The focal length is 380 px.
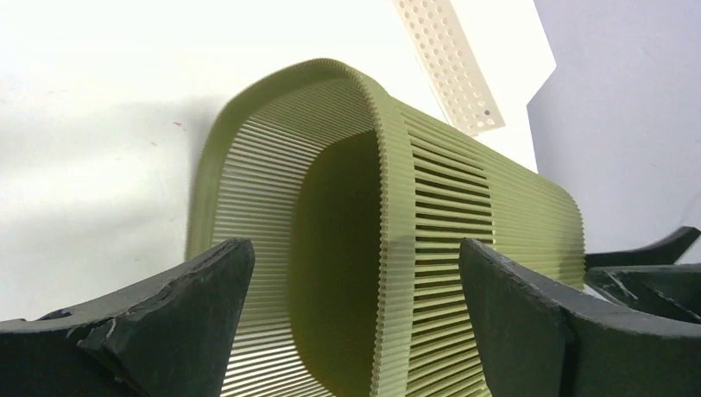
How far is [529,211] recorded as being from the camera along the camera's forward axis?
0.239 meters

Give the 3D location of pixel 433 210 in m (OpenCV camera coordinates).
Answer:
(0.038, 0.006, 0.169)

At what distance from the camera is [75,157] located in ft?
0.981

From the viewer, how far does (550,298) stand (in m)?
0.085

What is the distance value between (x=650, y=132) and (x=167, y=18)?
2.387 feet

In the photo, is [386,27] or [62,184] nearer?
[62,184]

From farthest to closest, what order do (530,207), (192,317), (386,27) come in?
(386,27) → (530,207) → (192,317)

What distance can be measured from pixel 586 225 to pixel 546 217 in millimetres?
586

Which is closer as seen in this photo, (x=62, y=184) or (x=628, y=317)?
(x=628, y=317)

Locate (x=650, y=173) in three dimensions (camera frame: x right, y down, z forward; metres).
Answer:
(0.518, -0.043, 0.633)

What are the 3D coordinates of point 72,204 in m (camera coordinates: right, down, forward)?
(-0.217, 0.005, 0.296)

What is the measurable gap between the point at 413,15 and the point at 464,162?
1.294 feet

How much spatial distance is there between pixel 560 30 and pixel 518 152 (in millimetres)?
246

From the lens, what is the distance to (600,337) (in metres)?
0.062

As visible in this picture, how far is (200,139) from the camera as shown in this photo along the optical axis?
354 millimetres

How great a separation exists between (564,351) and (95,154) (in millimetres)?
347

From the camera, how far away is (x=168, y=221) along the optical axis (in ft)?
1.097

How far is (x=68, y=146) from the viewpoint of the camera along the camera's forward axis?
297 millimetres

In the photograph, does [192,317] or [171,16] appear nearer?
[192,317]

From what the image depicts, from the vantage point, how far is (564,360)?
73 mm

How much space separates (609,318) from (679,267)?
273 mm

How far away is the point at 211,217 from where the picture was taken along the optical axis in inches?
10.38

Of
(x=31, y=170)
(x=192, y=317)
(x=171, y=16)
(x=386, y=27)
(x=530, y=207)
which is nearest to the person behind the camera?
(x=192, y=317)
